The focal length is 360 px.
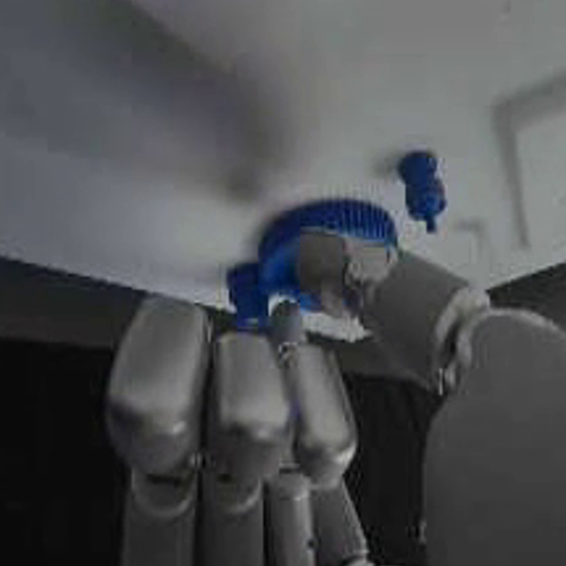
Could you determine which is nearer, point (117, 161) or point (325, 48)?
point (325, 48)

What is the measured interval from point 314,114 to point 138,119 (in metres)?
0.047

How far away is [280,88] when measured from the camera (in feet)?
0.288

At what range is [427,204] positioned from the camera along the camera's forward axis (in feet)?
0.351

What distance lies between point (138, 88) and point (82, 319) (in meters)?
0.156

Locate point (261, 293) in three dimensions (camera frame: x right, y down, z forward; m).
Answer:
(-0.010, 0.004, 0.165)

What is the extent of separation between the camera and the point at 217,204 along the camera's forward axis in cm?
12.6

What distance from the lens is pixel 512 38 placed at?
0.226ft

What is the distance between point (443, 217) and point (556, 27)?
0.090 metres

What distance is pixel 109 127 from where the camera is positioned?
0.295ft

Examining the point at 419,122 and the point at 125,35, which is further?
the point at 419,122

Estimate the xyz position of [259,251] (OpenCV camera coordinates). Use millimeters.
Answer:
(-10, -11, 152)

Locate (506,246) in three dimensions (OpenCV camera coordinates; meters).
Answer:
(0.126, -0.022, 0.176)

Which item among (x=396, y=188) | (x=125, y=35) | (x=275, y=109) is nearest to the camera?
(x=125, y=35)

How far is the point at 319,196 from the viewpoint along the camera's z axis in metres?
0.130

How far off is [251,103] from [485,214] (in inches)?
4.54

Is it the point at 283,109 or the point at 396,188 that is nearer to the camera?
the point at 283,109

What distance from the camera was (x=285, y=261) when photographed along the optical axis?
0.142 m

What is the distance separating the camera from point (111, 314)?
204 mm

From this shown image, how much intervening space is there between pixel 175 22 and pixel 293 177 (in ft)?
0.194

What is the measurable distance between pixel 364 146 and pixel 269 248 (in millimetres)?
50

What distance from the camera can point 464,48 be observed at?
0.074 m

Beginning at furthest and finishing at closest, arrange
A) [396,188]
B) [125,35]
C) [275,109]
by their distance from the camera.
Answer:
1. [396,188]
2. [275,109]
3. [125,35]
